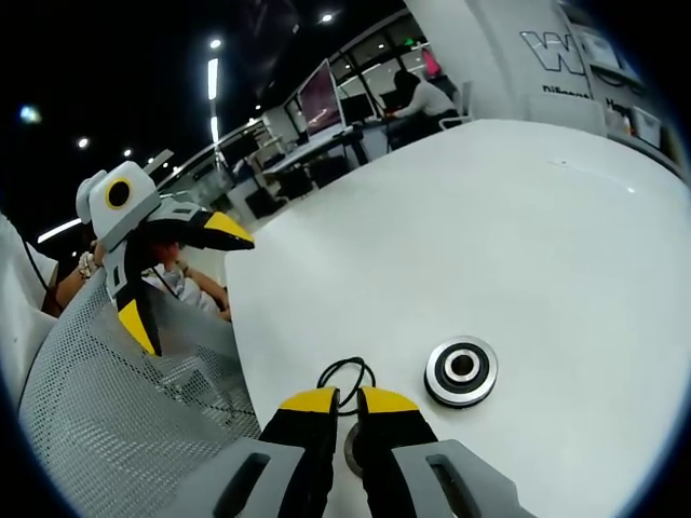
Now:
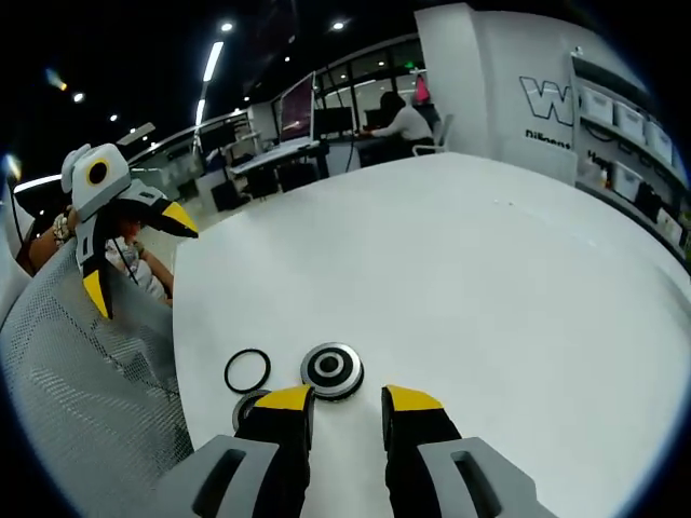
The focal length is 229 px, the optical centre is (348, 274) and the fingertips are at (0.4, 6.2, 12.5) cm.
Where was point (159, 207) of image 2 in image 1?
[199, 221]
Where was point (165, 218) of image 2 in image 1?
[209, 231]
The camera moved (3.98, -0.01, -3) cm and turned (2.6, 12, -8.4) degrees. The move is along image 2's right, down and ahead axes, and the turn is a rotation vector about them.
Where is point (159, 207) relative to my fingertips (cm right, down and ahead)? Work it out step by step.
Match in image 1: (199, 221)
Lens distortion: too large to triangulate
Depth ≈ 16.3 cm
Right of the camera ≈ -19.0 cm
Down from the camera ≈ -6.7 cm
From the fingertips = (right, down, depth) - fingertips = (-19.0, -6.7, 16.3) - (0.4, 6.2, 12.5) = (-19.4, -12.9, 3.8) cm
Would closing now pinch that exact spot? no
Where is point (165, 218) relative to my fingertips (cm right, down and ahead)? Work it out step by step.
Match in image 1: (209, 231)
Lens distortion: too large to triangulate
Depth ≈ 16.4 cm
Right of the camera ≈ -17.7 cm
Down from the camera ≈ -5.5 cm
From the fingertips = (right, down, depth) - fingertips = (-17.7, -5.5, 16.4) - (0.4, 6.2, 12.5) = (-18.1, -11.7, 3.9) cm
Would closing now pinch that exact spot? no
